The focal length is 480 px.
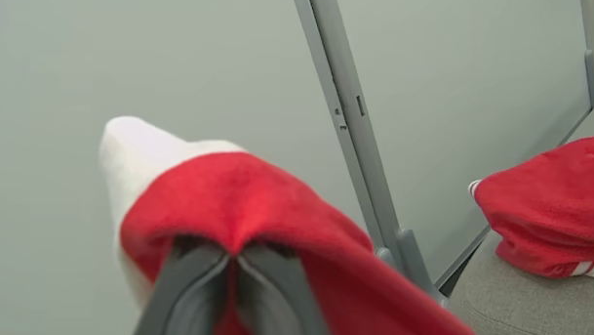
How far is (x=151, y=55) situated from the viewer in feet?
1.754

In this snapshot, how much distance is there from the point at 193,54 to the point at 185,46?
1.4 centimetres

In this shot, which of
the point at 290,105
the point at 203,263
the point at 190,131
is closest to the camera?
the point at 203,263

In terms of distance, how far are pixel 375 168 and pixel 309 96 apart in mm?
195

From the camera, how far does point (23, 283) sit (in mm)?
449

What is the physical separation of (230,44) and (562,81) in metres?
1.023

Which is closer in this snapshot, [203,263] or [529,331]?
[203,263]

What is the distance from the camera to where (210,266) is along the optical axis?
77 millimetres

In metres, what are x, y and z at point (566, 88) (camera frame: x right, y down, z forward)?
(0.688, -0.206, 1.332)

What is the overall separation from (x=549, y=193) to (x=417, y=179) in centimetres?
41.7

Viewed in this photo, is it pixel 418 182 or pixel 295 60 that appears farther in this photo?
pixel 418 182

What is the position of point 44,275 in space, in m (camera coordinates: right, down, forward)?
(-0.263, 0.114, 0.463)

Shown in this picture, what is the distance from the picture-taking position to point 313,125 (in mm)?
735

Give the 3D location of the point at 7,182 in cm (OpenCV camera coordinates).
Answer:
(-28.5, 1.5, 43.0)

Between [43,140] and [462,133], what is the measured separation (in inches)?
32.08

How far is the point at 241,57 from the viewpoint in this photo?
2.067 feet

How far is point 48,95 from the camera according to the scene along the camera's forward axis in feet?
1.484

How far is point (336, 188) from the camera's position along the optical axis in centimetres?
77.6

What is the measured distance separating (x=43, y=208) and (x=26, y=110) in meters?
0.102

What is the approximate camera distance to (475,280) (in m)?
0.577

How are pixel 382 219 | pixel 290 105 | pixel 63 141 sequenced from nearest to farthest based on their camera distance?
pixel 63 141 → pixel 290 105 → pixel 382 219

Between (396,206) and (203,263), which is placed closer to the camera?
(203,263)

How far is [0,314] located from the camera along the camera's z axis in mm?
435
